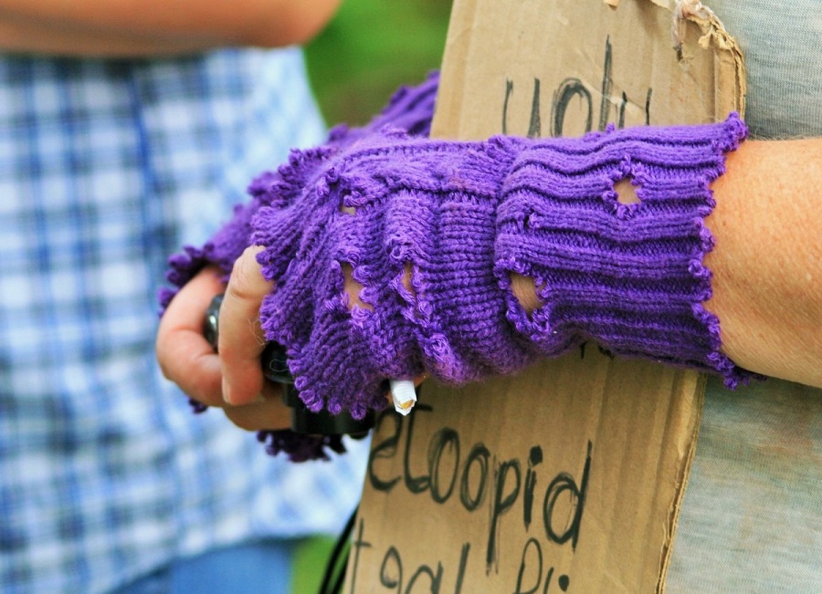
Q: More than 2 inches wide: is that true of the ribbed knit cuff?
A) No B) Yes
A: B
